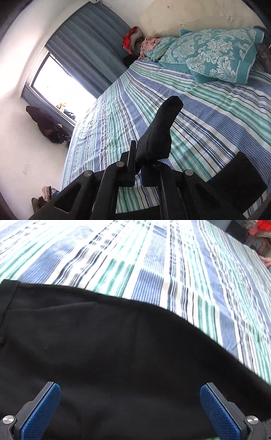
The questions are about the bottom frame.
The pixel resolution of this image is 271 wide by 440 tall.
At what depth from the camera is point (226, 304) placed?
1.390ft

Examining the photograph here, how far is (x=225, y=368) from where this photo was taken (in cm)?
24.4

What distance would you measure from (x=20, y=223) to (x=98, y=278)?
34.4 cm

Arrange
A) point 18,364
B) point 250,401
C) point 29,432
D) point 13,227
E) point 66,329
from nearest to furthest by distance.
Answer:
point 29,432 → point 18,364 → point 66,329 → point 250,401 → point 13,227

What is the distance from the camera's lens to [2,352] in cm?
15.1

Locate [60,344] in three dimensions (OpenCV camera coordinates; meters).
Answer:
(-0.089, 0.017, 0.187)

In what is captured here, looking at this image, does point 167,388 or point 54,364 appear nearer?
point 54,364

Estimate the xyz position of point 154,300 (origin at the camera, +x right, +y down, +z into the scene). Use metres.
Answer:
(0.036, -0.055, 0.311)

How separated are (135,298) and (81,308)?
0.103 meters

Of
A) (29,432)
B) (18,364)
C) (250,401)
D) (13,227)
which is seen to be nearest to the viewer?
(29,432)

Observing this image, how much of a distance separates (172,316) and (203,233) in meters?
0.855

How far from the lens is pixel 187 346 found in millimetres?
250

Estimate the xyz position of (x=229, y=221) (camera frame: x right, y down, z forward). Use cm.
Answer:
(118.0, -135.3, 153.3)

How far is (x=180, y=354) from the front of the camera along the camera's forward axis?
0.790 ft

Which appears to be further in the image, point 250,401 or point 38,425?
point 250,401

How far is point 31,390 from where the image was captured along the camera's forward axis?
0.452 ft

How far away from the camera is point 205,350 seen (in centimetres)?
25.1

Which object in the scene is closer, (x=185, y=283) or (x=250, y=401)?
(x=250, y=401)

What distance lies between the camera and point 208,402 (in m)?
0.096

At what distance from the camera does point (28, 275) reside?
0.813 ft

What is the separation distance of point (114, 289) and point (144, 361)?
14.5 centimetres

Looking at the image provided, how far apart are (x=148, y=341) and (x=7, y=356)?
18.6 cm

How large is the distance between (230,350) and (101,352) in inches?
10.70
